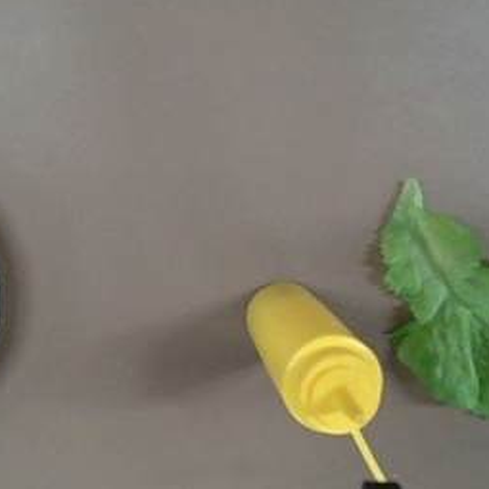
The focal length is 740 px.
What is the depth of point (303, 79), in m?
0.461
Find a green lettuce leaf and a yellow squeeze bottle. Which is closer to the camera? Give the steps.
Green lettuce leaf: pixel (486, 340), depth ≈ 48.1 cm
Yellow squeeze bottle: pixel (323, 372), depth ≈ 33.7 cm
Comparison: 33.7 < 48.1
Closer to the camera: yellow squeeze bottle
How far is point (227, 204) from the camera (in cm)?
47.0
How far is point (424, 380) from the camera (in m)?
0.473
